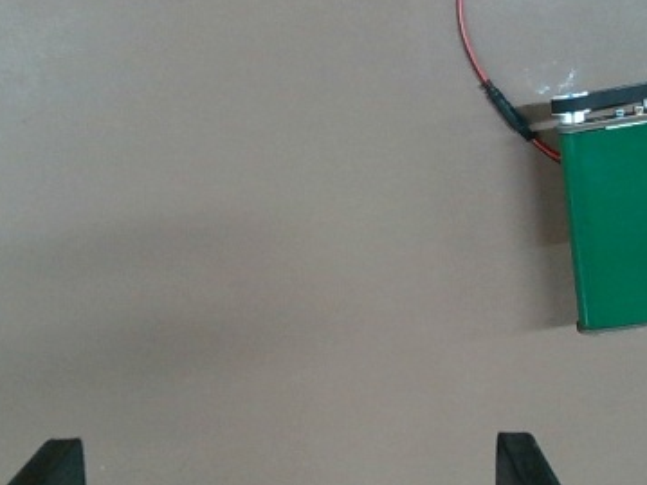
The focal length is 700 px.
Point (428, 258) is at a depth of 23.0 inches.
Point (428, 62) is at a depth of 21.5 inches.
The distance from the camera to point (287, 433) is 24.7 inches.
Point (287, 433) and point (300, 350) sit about 3.1 inches from each other.
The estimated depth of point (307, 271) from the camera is 23.3 inches.
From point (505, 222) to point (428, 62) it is 5.8 inches.
